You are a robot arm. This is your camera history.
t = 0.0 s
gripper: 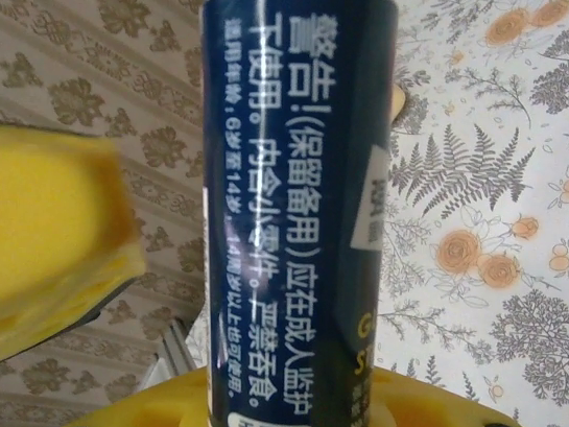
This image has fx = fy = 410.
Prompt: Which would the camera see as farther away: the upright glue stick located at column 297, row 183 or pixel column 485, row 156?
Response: It's pixel column 485, row 156.

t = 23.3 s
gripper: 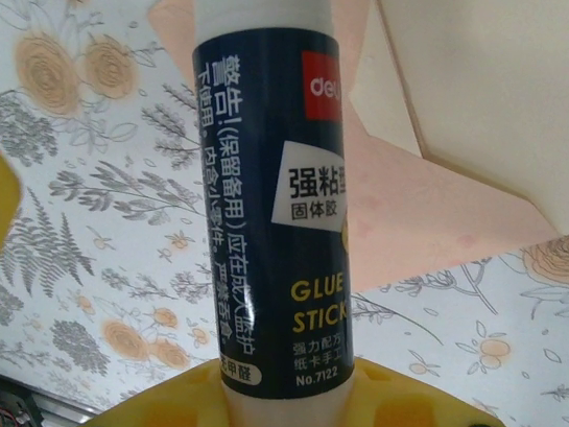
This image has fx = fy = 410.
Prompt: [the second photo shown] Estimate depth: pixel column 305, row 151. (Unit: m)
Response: Roughly 0.062 m from the viewpoint.

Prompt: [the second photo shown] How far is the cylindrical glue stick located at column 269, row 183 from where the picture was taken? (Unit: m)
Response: About 0.061 m.

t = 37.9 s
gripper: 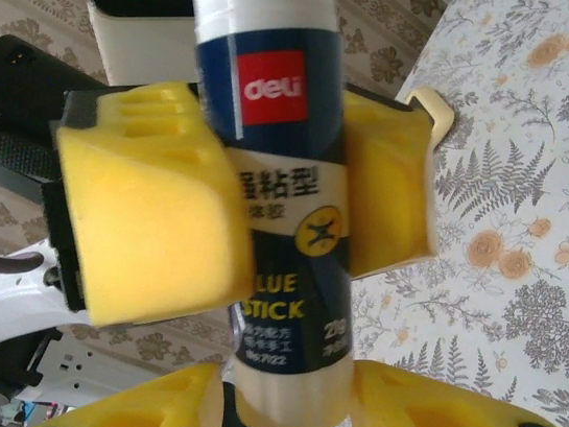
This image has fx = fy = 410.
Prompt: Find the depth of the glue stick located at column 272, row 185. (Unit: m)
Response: Estimated at 0.064 m.

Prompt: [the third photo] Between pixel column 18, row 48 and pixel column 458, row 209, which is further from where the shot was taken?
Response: The more distant is pixel column 458, row 209.

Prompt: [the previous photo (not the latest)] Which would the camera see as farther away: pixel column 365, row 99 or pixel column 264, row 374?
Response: Pixel column 365, row 99 is deeper.

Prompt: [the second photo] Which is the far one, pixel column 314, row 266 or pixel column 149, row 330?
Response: Pixel column 149, row 330 is the more distant one.

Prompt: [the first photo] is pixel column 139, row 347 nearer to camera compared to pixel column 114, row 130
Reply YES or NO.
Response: NO

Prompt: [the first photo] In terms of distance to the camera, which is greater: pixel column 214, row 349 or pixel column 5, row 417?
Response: Farther: pixel column 5, row 417

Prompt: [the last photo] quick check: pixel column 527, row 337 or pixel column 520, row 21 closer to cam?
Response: Pixel column 527, row 337 is nearer.

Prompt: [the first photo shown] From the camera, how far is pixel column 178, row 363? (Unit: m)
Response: Estimated at 0.649 m.

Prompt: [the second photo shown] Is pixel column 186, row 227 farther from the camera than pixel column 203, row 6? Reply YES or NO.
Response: YES

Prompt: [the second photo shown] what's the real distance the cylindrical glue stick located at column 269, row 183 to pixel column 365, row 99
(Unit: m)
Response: roughly 0.114 m

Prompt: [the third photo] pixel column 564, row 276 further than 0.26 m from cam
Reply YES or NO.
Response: YES

